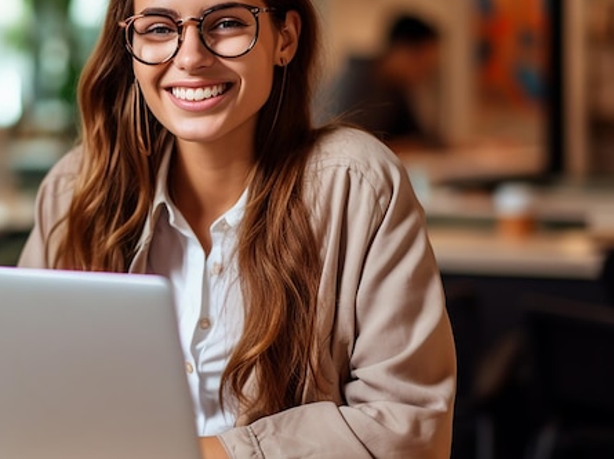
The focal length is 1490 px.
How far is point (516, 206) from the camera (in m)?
4.996
